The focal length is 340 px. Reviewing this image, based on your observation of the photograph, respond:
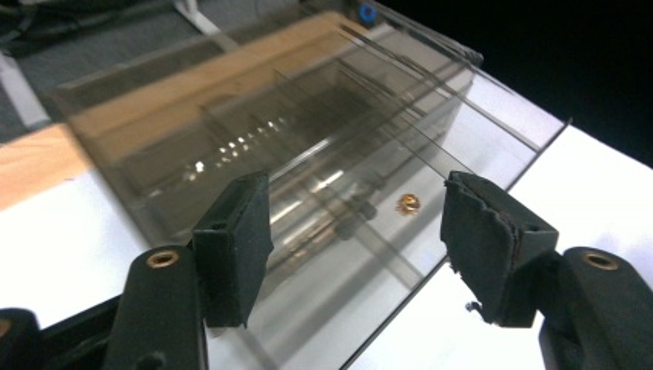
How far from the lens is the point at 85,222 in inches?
9.60

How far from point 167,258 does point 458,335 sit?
209mm

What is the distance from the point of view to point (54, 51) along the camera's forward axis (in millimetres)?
1410

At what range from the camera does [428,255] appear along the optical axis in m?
0.253

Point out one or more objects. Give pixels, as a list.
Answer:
- box lid (308, 154)

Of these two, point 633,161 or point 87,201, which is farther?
point 633,161

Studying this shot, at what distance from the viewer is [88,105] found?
178mm

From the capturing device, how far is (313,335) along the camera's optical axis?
212 mm

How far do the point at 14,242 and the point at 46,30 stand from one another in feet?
5.854

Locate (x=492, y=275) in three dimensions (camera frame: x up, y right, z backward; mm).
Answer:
(-22, 40, -80)

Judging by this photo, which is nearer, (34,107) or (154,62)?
(154,62)

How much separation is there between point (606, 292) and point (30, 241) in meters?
0.311

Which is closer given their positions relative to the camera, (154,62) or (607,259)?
(607,259)

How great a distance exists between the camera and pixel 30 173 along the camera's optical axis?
0.944 ft

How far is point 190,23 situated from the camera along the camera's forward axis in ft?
5.285

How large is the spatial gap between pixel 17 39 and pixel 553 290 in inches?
80.20

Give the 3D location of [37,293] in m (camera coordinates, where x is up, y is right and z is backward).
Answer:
(-0.069, -0.185, -0.213)

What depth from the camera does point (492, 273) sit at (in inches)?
3.15
